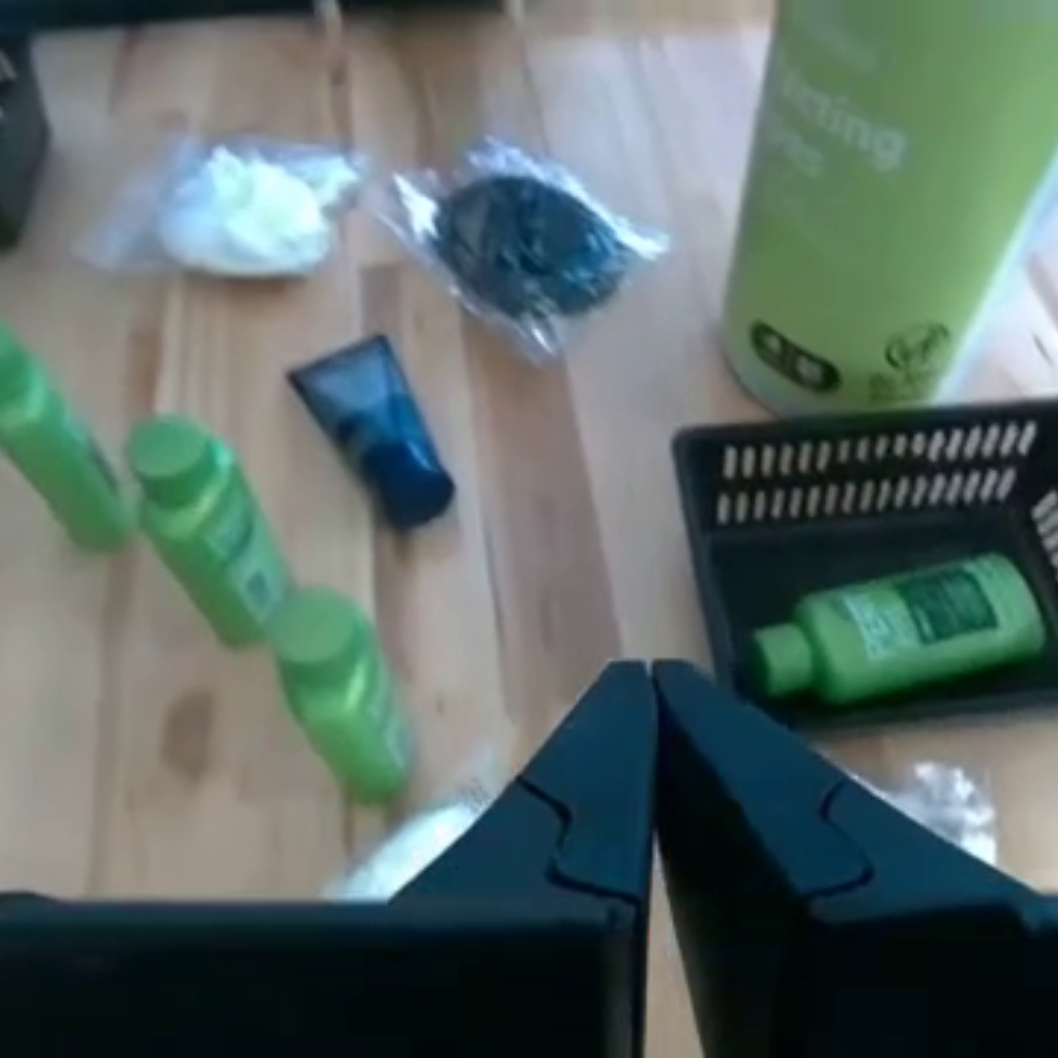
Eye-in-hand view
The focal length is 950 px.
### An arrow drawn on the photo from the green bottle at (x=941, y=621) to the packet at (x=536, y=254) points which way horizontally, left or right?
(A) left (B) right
(A) left

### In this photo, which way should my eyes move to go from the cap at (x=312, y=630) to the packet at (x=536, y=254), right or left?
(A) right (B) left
(A) right

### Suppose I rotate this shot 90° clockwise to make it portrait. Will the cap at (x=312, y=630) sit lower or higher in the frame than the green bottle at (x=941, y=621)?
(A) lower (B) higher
(B) higher

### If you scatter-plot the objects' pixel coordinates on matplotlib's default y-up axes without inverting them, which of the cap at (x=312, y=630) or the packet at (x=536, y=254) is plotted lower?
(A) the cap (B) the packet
(B) the packet

